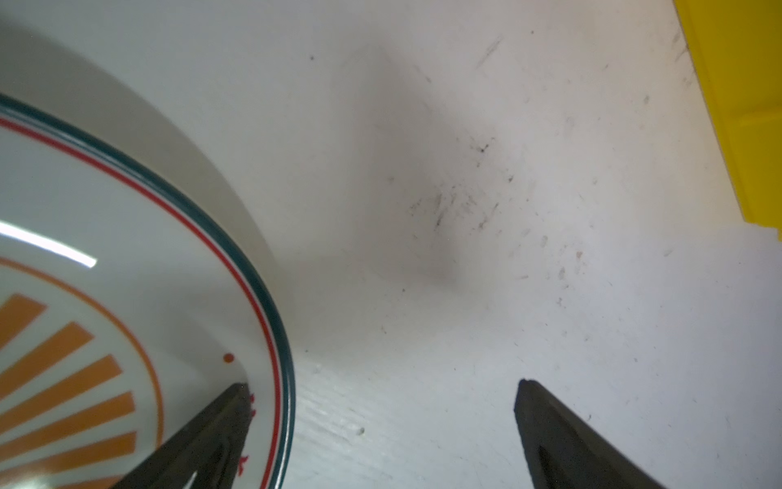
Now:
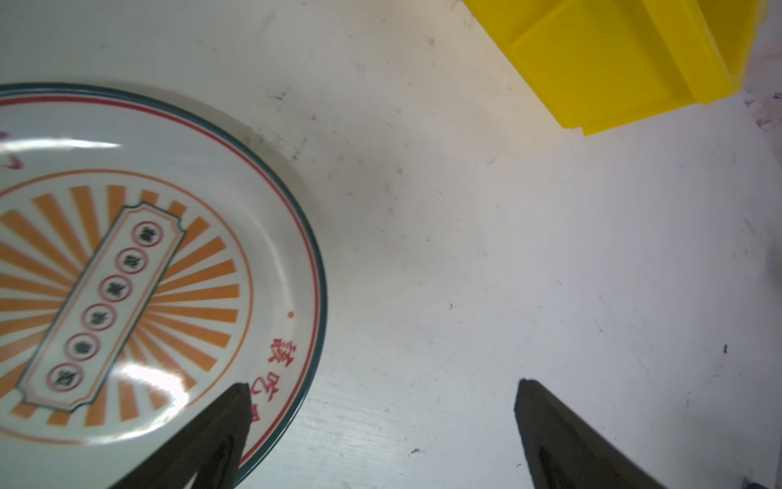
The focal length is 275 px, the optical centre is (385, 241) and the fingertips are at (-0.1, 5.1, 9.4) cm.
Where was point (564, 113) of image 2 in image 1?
[759, 211]
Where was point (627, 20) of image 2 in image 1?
out of view
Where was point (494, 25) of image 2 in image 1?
[720, 95]
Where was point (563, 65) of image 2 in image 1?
out of view
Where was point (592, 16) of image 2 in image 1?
out of view
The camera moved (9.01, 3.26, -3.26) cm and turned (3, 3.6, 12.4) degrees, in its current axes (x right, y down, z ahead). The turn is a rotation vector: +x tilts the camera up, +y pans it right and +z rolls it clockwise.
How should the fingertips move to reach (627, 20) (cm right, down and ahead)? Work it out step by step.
Match in image 1: out of view, so can't triangulate
Depth by eye ≈ 15.8 cm
Right of the camera ≈ 14.0 cm
Down from the camera ≈ -11.9 cm
Offset = (right, down, depth) − fingertips = (14.0, -11.9, 15.8) − (-0.1, 5.1, 9.4) = (14.1, -17.0, 6.4) cm
If I closed now, would that point be between the fingertips? no
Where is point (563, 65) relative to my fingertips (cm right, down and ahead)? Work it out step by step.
Match in image 1: out of view, so can't triangulate
Depth by eye ≈ 19.6 cm
Right of the camera ≈ 12.7 cm
Down from the camera ≈ -11.7 cm
Offset = (right, down, depth) − fingertips = (12.7, -11.7, 19.6) − (-0.1, 5.1, 9.4) = (12.8, -16.8, 10.2) cm
If I closed now, would that point be between the fingertips? no
